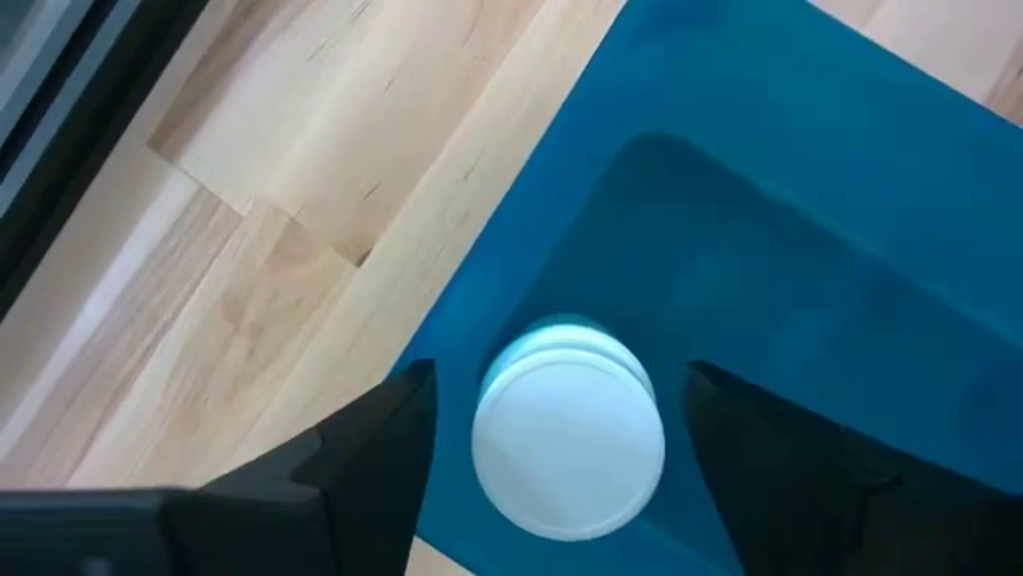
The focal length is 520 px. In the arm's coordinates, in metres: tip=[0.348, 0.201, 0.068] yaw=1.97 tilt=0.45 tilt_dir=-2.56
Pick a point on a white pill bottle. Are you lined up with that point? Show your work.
White pill bottle: at (571, 432)
Where the gripper would land: (564, 383)
Gap right in the image ~ 0.001 m
Gap up in the image ~ -0.007 m
Image right, in the arm's axes = (cos(yaw), sin(yaw)) = (cos(1.97), sin(1.97)) = (-0.389, 0.921)
Image up, in the arm's axes = (-sin(yaw), cos(yaw)) = (-0.921, -0.389)
Move = gap right * image right + gap up * image up = 0.001 * (-0.389, 0.921) + (-0.007) * (-0.921, -0.389) = (0.006, 0.004) m
New position = tip + move = (0.348, 0.201) + (0.006, 0.004) = (0.354, 0.205) m
Length of the move = sqrt(0.006**2 + 0.004**2) = 0.007 m
Lined up (within 0.02 m)? 0.007 < 0.02, so yes
